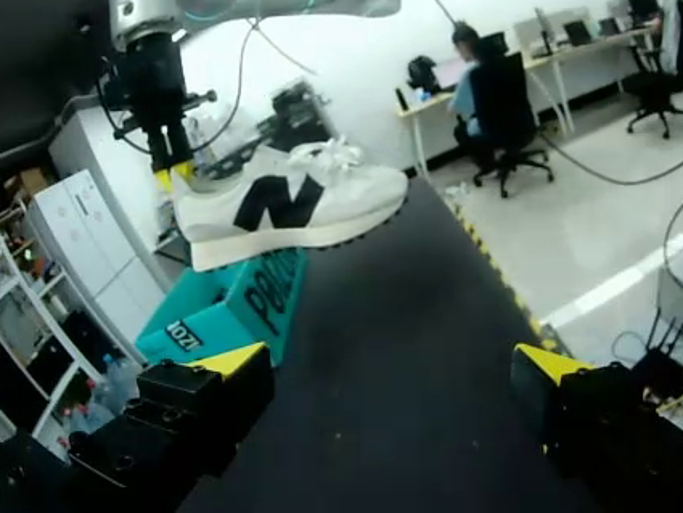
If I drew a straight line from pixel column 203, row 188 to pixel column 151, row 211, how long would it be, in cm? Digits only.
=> 382.8
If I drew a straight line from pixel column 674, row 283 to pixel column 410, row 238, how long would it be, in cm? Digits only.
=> 78.2
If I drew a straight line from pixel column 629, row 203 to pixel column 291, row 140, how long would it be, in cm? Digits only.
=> 264.5
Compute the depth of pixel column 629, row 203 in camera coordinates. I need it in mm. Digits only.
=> 1401
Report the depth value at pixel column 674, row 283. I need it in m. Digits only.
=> 0.600
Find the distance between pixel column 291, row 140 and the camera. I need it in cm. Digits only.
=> 285.6
